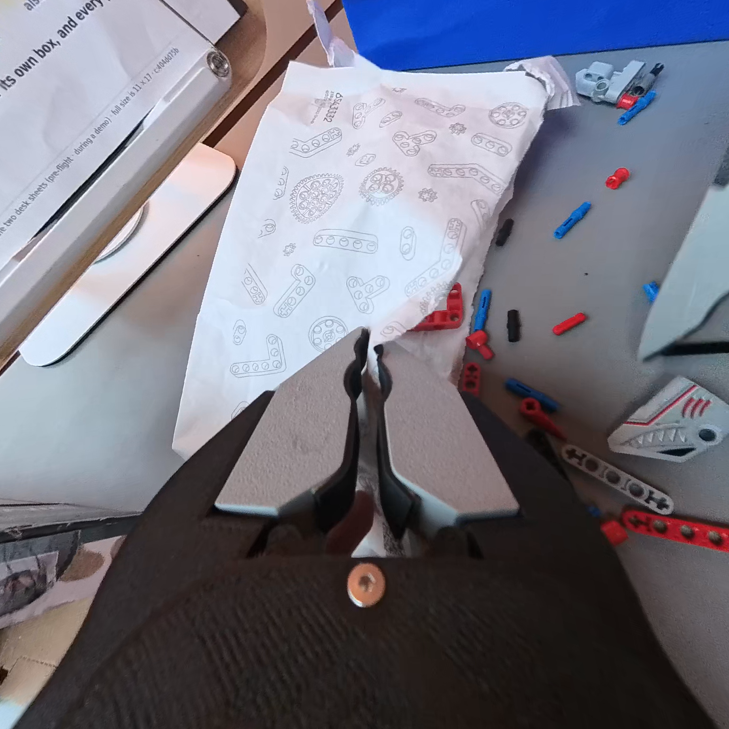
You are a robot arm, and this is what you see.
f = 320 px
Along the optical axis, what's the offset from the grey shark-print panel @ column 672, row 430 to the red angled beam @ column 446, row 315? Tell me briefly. Around 44 mm, I think.
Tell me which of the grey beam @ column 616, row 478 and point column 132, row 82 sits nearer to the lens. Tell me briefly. Pretty sure it's the grey beam @ column 616, row 478.
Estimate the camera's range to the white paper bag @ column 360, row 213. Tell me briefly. 148 mm or so.
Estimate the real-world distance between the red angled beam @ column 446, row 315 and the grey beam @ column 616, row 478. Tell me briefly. approx 100 mm
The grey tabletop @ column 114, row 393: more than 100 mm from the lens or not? Yes.
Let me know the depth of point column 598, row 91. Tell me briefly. Roughly 191 mm from the viewpoint.
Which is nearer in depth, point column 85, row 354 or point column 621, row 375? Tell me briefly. Point column 621, row 375 is nearer the lens.
